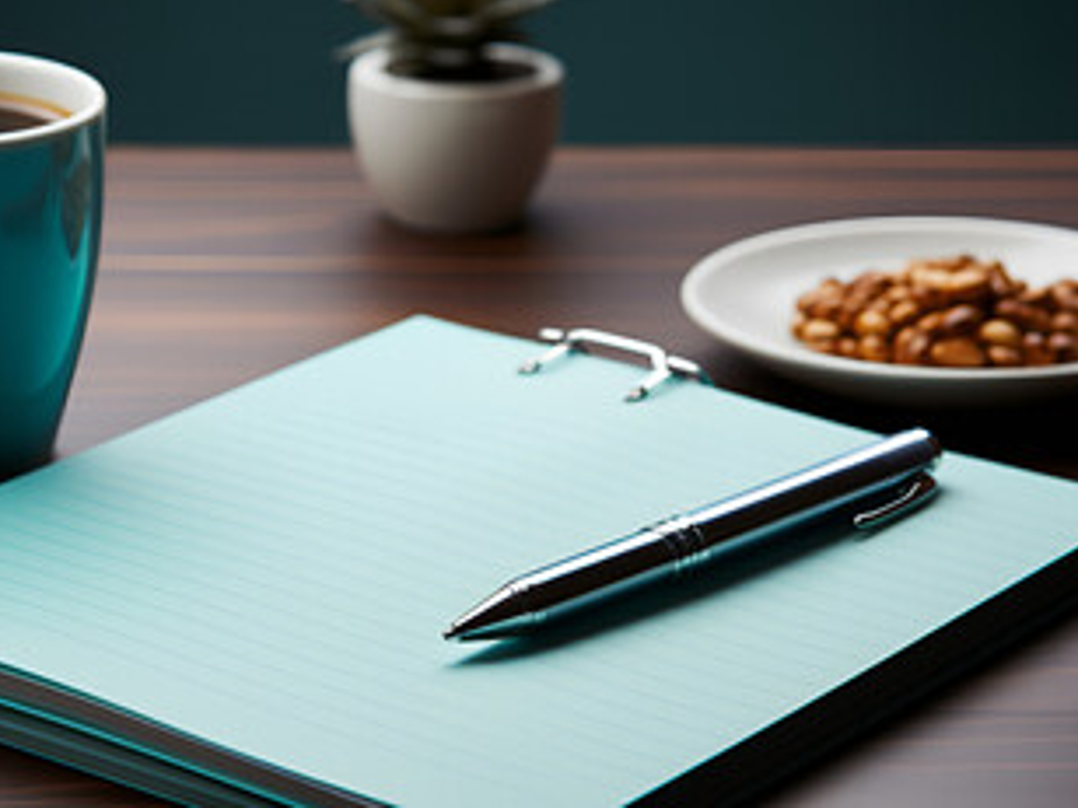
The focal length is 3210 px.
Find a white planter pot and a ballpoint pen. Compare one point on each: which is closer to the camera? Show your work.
White planter pot: pixel (453, 138), depth ≈ 103.3 cm
Ballpoint pen: pixel (715, 533), depth ≈ 74.8 cm
Compare the depths: 74.8 < 103.3
Closer: ballpoint pen
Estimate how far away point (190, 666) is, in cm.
69.9
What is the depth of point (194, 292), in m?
0.989
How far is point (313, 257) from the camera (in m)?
1.028
